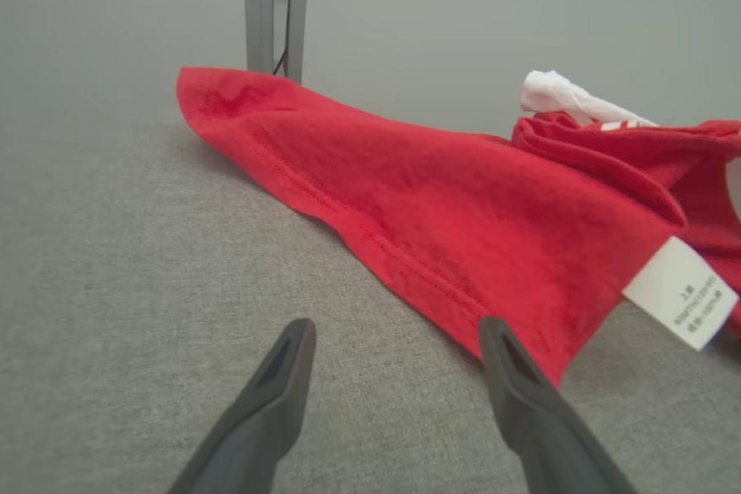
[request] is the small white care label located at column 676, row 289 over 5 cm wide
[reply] no
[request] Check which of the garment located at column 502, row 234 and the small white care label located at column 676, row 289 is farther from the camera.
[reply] the garment
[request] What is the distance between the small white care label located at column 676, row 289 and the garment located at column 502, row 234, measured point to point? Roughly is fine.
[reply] 6 cm
